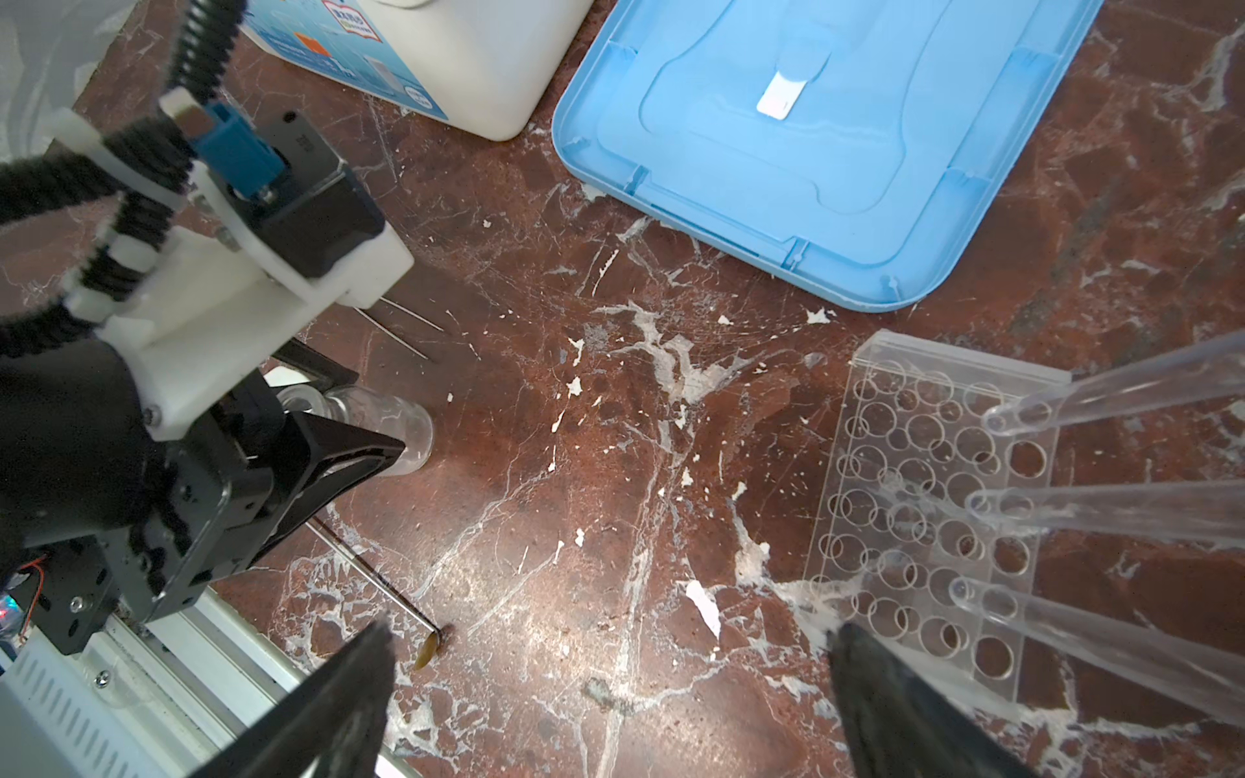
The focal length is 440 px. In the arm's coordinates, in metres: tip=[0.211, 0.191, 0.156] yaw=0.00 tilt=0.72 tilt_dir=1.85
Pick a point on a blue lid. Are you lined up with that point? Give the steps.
Blue lid: pixel (814, 131)
Going straight down, the gripper lands at: (666, 555)
Gap right in the image ≈ 0.095 m
Gap up in the image ≈ 0.225 m
Image right, in the arm's axes = (cos(yaw), sin(yaw)) = (cos(0.00), sin(0.00)) = (1.000, 0.000)
Image up, in the arm's axes = (-sin(yaw), cos(yaw)) = (0.000, 1.000)
Move = gap right × image right + gap up × image up = 0.095 × (1.000, 0.000) + 0.225 × (0.000, 1.000) = (0.095, 0.225) m
Target = tip + move = (0.211, 0.191) + (0.095, 0.225) = (0.306, 0.416) m
Distance to move = √(0.095² + 0.225²) = 0.244 m
Lined up (within 0.02 m)? 0.244 ≥ 0.02, so no
